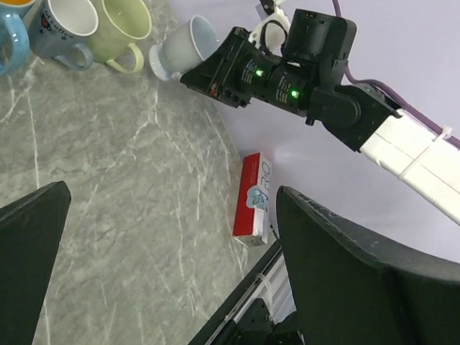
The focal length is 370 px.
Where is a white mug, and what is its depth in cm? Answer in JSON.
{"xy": [191, 43], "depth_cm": 54.2}
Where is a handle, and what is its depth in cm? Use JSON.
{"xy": [12, 23], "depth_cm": 37.0}
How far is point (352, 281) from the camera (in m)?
0.081
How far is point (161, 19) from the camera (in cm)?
72.4
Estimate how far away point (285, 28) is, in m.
0.500
